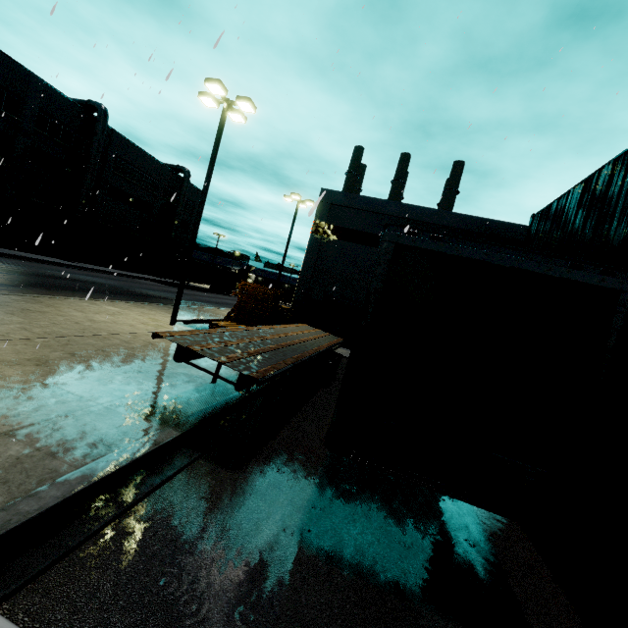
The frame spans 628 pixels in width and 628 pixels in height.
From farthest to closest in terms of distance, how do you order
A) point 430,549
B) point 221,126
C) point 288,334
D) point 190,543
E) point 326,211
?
point 326,211 → point 221,126 → point 288,334 → point 430,549 → point 190,543

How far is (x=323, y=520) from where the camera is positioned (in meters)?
4.43

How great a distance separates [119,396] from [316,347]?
5.37 m

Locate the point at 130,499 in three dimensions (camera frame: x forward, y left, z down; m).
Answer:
(3.79, 2.21, 2.24)

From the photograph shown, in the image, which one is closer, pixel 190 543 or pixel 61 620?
pixel 61 620

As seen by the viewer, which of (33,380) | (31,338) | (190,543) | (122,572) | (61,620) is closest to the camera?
(61,620)

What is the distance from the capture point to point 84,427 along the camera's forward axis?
4656 millimetres

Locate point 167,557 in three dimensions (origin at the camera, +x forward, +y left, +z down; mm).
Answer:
(3250, 1518, 2524)

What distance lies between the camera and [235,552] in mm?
3525

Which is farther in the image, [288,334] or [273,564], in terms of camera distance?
[288,334]

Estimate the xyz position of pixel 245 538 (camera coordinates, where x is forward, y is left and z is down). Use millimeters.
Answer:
(3766, 818, 2689)

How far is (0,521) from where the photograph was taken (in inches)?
112

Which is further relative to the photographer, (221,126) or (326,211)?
(326,211)

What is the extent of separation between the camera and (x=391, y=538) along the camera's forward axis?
4438 mm

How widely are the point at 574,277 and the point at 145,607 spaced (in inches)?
203

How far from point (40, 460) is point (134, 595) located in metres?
2.06

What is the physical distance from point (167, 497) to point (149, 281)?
3890 cm

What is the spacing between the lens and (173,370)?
8.12 metres

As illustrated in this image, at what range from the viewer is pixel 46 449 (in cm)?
397

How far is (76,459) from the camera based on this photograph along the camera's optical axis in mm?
3934

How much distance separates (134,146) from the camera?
37219 mm

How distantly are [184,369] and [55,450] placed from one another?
446 cm

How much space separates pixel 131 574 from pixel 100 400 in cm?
342
